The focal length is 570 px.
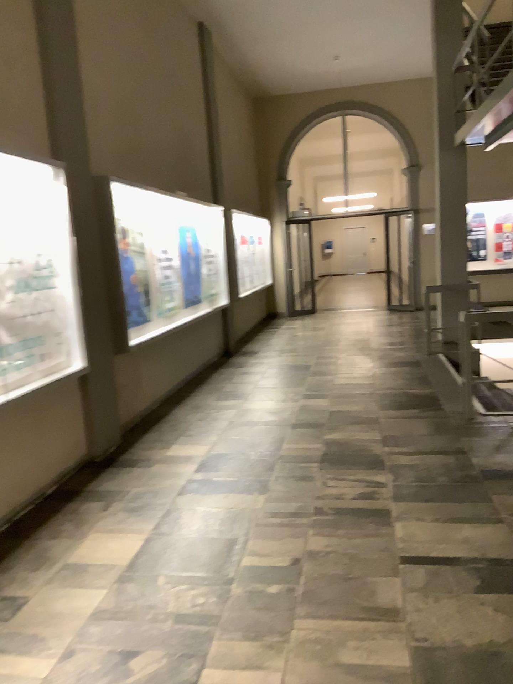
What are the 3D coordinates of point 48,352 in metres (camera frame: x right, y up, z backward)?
(-1.41, -0.12, -3.89)

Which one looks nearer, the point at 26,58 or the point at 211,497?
the point at 211,497

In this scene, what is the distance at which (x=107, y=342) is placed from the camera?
452 centimetres

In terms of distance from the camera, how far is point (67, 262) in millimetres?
4102

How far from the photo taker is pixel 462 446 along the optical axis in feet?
13.4

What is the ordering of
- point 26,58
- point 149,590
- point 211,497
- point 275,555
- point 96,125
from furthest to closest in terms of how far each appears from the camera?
point 96,125
point 26,58
point 211,497
point 275,555
point 149,590

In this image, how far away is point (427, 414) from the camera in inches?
191

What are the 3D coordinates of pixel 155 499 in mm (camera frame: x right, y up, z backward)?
(-641, -1055, -3648)

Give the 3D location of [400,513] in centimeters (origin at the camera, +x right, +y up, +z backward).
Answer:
(82, -100, -321)

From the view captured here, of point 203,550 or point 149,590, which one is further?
point 203,550

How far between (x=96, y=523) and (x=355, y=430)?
7.22 ft

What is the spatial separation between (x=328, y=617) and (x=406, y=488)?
1335 mm

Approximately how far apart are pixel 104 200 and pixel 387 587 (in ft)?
11.3

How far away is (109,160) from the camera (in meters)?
4.66

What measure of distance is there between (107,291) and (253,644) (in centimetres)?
301

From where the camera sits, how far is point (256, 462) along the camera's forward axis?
4.15m

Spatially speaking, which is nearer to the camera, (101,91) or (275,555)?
(275,555)

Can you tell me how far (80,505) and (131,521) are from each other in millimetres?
503

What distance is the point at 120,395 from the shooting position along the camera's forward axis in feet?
15.4

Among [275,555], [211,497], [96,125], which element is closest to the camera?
[275,555]

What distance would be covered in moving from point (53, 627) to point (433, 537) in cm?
185

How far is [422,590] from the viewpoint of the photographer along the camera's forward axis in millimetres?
2496

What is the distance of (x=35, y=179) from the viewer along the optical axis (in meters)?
3.71
